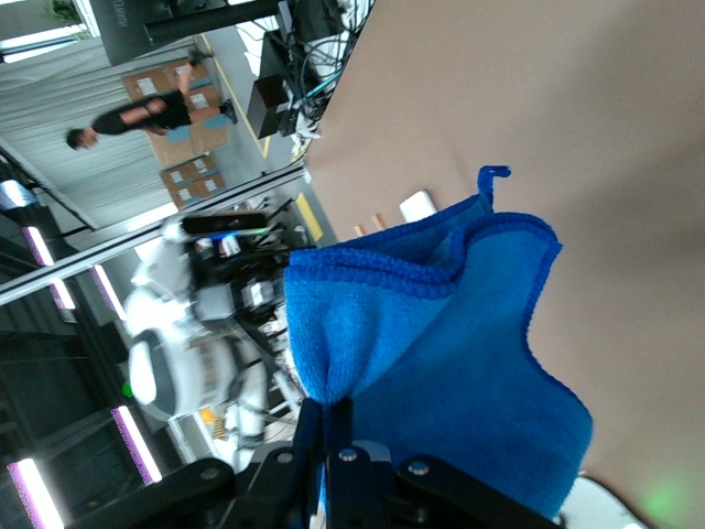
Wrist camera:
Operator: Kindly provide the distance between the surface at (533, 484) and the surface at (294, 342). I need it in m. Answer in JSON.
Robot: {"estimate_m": 0.103}
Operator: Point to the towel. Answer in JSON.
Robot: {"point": [440, 343]}
